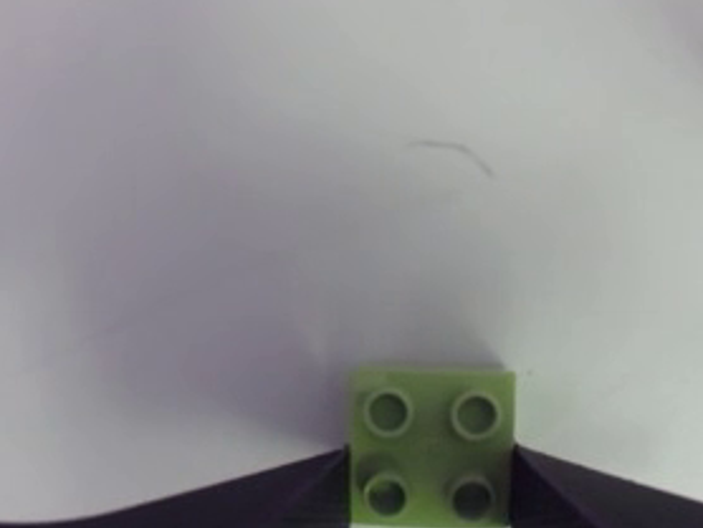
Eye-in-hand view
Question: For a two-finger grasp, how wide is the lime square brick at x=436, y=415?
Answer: The lime square brick at x=436, y=415: about 30 mm.

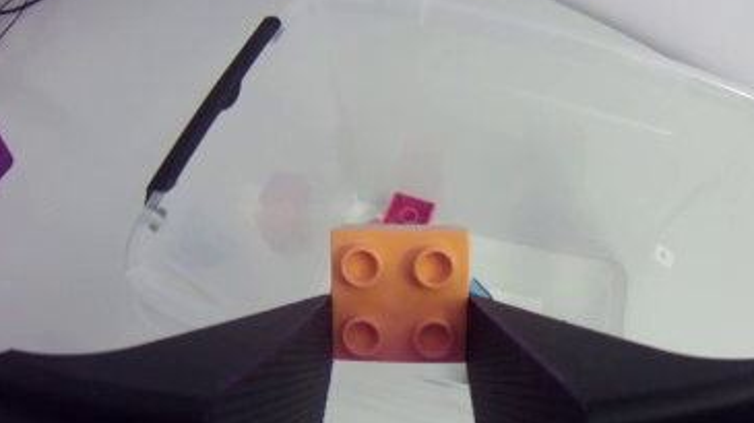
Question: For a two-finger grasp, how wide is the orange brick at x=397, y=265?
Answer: The orange brick at x=397, y=265: about 30 mm.

